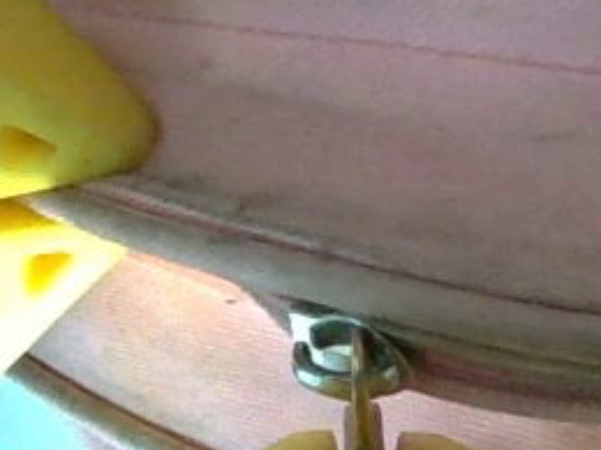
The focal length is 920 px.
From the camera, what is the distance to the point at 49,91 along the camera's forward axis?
102mm

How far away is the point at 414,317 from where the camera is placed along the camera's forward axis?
0.087m

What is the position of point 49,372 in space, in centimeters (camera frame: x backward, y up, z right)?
(-14.7, -2.3, -3.9)

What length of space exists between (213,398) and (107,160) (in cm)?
4.1

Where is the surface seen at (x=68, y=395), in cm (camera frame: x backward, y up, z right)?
(-14.4, -2.6, -3.5)

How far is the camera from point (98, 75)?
0.109 m

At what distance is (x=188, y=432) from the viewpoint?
0.439ft

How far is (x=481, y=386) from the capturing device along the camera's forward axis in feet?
0.284

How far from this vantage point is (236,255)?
3.83 inches

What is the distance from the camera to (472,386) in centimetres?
8.7

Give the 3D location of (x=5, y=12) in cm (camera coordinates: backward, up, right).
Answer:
(-10.4, 2.4, -3.3)

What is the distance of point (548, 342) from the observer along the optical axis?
0.080m

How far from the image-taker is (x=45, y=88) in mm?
101
